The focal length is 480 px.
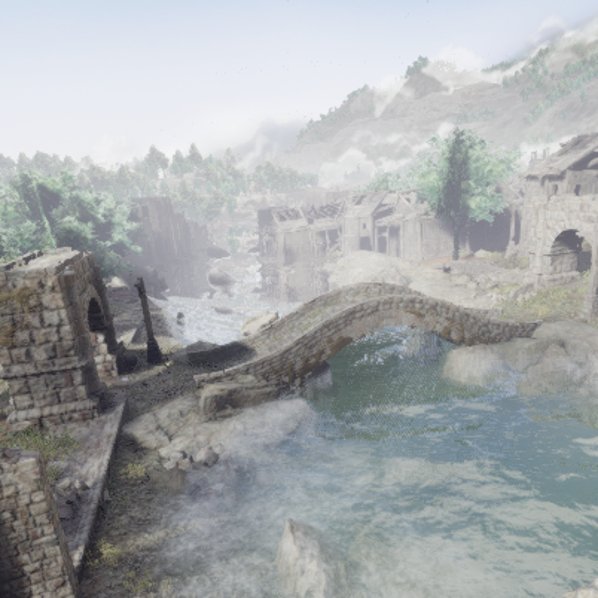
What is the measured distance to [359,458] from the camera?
18682mm

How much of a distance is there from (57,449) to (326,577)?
10399 millimetres

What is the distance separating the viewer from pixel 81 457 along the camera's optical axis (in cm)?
1655

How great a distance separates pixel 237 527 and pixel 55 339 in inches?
398

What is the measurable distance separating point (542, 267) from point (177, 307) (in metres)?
34.8

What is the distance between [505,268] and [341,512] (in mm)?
33014

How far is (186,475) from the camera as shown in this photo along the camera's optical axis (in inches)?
641

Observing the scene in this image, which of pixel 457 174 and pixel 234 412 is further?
pixel 457 174

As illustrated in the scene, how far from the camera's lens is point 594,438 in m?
17.6

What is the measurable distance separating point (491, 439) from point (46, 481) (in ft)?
53.1

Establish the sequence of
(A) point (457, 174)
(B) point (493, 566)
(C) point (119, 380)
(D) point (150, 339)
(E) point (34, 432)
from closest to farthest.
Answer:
(B) point (493, 566) < (E) point (34, 432) < (C) point (119, 380) < (D) point (150, 339) < (A) point (457, 174)

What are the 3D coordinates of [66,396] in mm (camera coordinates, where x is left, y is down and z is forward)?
(9023, 3907, 19238)

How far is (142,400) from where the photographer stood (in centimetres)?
2196

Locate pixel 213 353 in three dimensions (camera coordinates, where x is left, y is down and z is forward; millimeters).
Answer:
(4553, 3063, 26213)

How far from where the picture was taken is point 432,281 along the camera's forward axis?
41.3 meters

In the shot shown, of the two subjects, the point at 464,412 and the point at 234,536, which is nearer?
the point at 234,536

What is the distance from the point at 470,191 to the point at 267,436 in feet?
127

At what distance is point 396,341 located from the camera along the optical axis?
32481 millimetres

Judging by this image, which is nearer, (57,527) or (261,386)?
(57,527)

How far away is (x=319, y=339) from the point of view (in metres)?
23.7

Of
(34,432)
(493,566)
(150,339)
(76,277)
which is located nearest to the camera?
(493,566)

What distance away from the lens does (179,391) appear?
2238 centimetres

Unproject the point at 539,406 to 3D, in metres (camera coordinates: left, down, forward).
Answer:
(-11.04, 4.98, 20.63)
